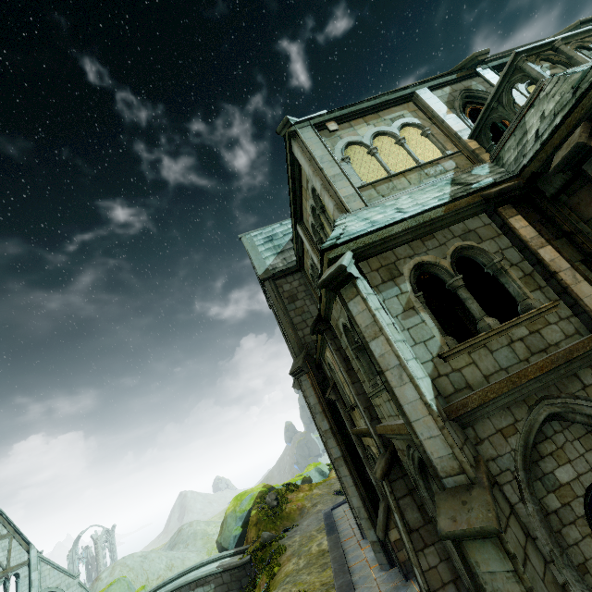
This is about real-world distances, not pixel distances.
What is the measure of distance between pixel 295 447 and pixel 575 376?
84560 millimetres

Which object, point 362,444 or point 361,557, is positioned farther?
point 361,557

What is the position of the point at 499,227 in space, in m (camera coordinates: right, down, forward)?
(4.44, -1.50, 6.45)

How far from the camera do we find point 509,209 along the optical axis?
645 cm

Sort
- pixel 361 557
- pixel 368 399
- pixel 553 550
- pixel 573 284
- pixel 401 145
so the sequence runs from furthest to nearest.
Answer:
pixel 361 557
pixel 401 145
pixel 368 399
pixel 573 284
pixel 553 550

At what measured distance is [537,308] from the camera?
220 inches

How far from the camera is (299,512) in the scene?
25.6 m

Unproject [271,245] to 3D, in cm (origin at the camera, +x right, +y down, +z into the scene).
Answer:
(-164, -337, 1977)

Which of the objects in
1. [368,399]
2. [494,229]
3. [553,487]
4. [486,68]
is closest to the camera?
[553,487]

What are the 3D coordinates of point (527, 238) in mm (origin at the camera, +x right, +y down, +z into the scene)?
(4792, -1196, 6121)

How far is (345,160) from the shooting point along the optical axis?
906 cm

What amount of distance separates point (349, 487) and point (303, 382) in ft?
15.9

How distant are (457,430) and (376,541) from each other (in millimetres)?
10561

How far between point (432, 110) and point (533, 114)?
364cm

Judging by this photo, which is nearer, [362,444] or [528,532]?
[528,532]

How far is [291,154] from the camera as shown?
403 inches

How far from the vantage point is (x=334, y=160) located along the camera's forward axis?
888 cm

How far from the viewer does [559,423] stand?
202 inches

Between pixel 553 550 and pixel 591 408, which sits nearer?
pixel 553 550

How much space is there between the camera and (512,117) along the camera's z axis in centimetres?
769

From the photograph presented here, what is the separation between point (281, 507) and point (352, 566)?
604 inches

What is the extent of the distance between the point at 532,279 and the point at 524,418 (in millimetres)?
2759

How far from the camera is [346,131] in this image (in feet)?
31.6
